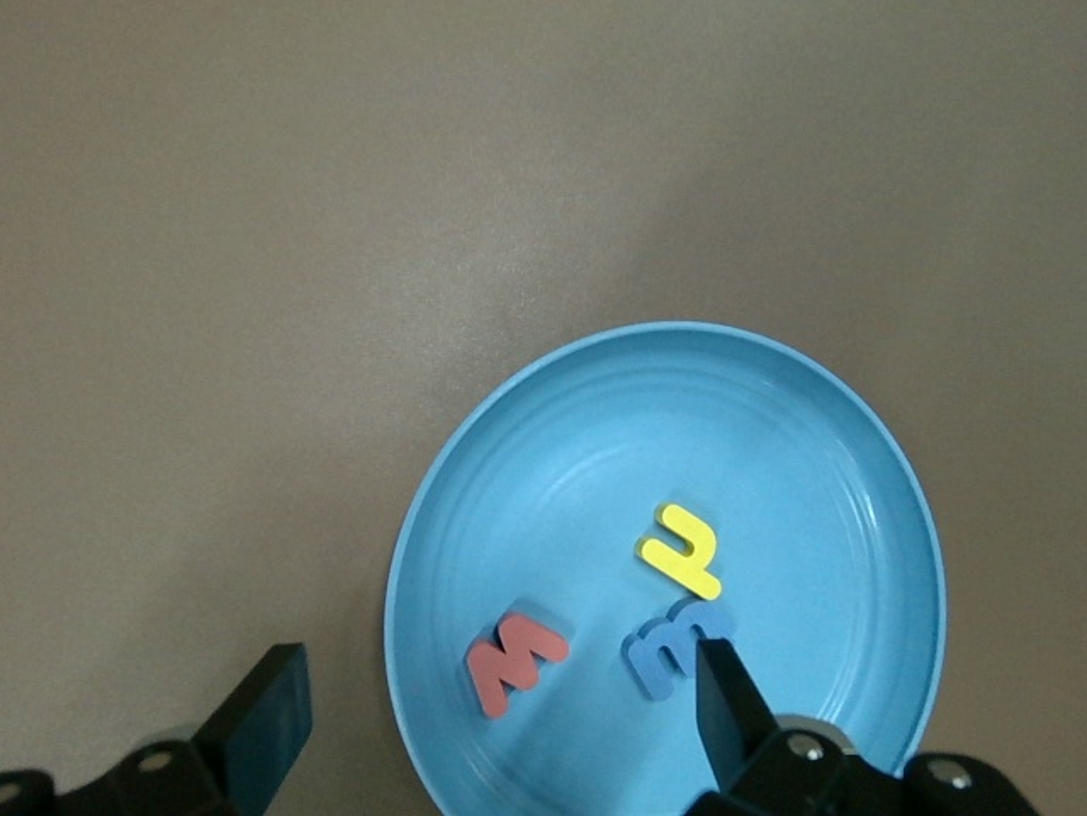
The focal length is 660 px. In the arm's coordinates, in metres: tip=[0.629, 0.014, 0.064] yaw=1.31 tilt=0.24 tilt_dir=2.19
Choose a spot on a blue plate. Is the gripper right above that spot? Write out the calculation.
Blue plate: at (715, 420)
Where the gripper would land: (486, 594)
Error right in the image ~ 0.087 m
Error up in the image ~ 0.059 m
Image right, in the arm's axes = (cos(yaw), sin(yaw)) = (cos(1.31), sin(1.31)) = (0.258, 0.966)
Image up, in the arm's axes = (-sin(yaw), cos(yaw)) = (-0.966, 0.258)
Move = error right * image right + error up * image up = 0.087 * (0.258, 0.966) + 0.059 * (-0.966, 0.258) = (-0.035, 0.099) m
New position = tip + move = (0.629, 0.014) + (-0.035, 0.099) = (0.594, 0.113) m
Length of the move = sqrt((-0.035)**2 + 0.099**2) = 0.105 m
Lined up (within 0.02 m)? 0.105 >= 0.02, so no
